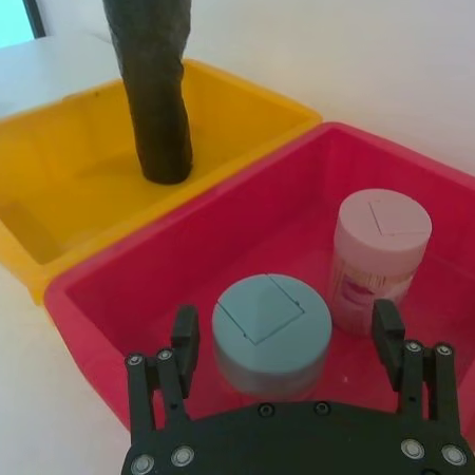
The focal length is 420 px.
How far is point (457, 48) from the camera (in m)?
0.276
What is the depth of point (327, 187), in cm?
33.7
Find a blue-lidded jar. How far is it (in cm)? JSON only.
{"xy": [271, 328], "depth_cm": 16.4}
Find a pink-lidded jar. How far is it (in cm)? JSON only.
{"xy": [382, 247], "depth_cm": 20.3}
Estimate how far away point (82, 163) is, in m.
0.377
